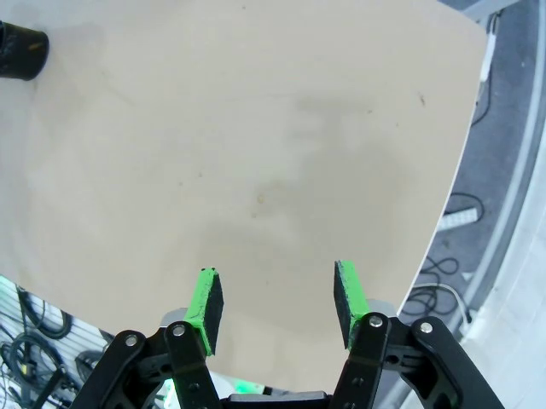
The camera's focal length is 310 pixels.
| 3D dist the spot at pixel (x=48, y=14) to the spot at pixel (x=424, y=225) | 0.620m |
| the spot at pixel (x=326, y=299) z-depth | 0.388m |
| depth separation the spot at pixel (x=271, y=119) to the spot at pixel (x=292, y=355) | 0.076m |
| the spot at pixel (x=326, y=77) camera range | 0.323m |
| the spot at pixel (x=271, y=119) / the spot at pixel (x=292, y=355) distance | 0.322m |
| the spot at pixel (x=48, y=14) depth from viewpoint | 0.307m |
| the spot at pixel (x=194, y=134) distance from viewpoint | 0.345m |
